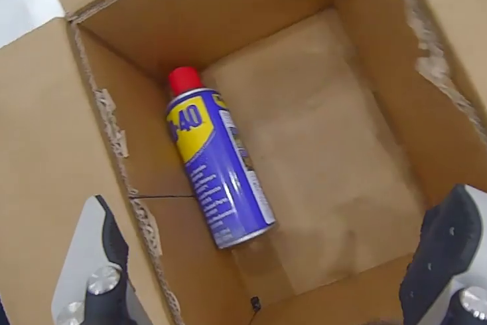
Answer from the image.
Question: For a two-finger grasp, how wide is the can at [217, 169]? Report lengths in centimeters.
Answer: 6.3 centimeters.

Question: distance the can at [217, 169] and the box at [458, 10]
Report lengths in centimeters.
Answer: 22.9 centimeters.

